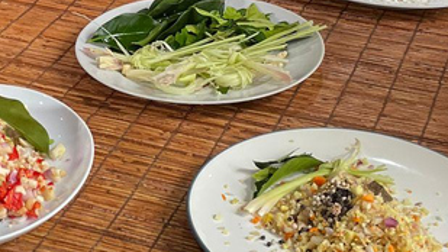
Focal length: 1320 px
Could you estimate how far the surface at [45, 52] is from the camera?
About 137.0 centimetres.
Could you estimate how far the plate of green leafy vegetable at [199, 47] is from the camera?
About 131.8 centimetres.
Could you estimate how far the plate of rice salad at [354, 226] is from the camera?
About 107.4 centimetres.
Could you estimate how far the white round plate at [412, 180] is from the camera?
About 115.1 centimetres.
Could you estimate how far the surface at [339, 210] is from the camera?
About 108.3 centimetres.
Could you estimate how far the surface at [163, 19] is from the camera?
About 138.6 centimetres.
